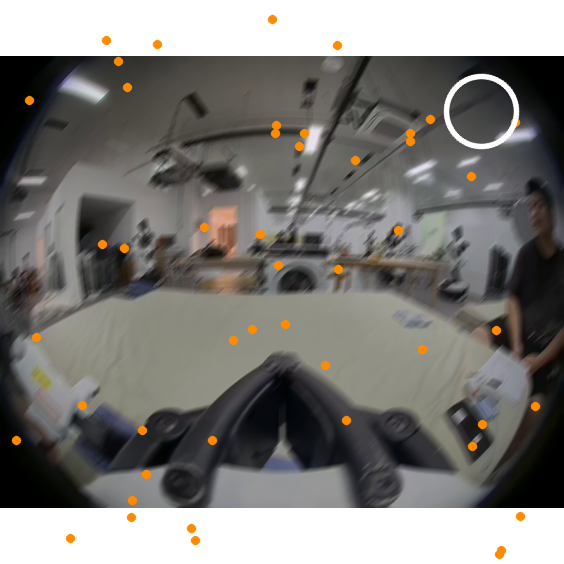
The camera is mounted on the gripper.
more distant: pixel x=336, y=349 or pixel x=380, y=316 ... pixel x=380, y=316
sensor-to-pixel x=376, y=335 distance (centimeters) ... 50.2
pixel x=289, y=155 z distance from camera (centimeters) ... 637.6
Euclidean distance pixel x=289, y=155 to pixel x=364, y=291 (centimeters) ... 798.5
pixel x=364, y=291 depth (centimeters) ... 106.4
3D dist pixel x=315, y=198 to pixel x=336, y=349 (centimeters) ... 858.8
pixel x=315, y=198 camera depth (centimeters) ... 766.5
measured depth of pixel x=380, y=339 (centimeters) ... 47.1
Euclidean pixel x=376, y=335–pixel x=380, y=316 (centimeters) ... 19.9
